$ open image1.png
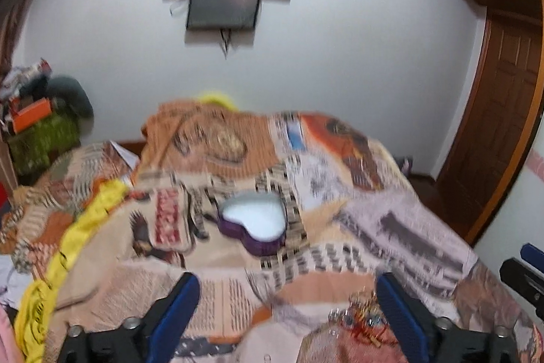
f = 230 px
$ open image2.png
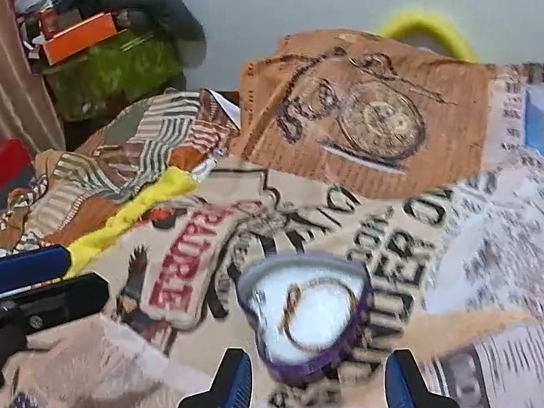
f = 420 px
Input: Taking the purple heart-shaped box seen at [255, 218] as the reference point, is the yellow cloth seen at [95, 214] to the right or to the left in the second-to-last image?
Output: Left
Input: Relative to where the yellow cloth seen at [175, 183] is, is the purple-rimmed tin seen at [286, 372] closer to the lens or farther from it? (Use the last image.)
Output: Closer
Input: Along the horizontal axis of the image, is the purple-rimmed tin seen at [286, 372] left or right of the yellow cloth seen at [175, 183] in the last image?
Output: Right
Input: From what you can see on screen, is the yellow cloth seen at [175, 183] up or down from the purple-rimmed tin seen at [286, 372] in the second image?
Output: Up
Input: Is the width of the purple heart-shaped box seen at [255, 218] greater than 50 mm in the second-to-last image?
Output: Yes
